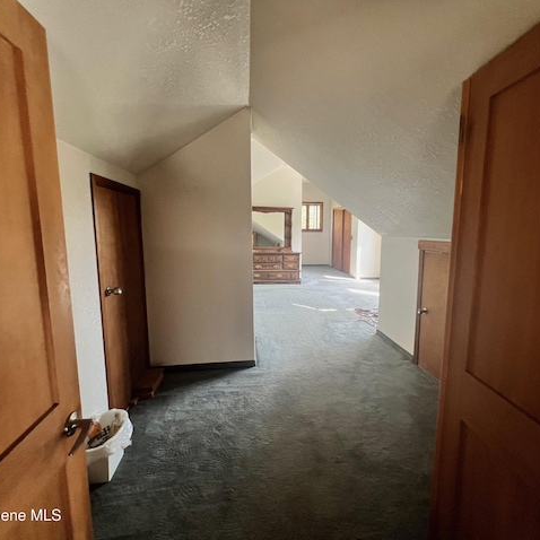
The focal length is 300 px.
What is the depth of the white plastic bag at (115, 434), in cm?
167.5
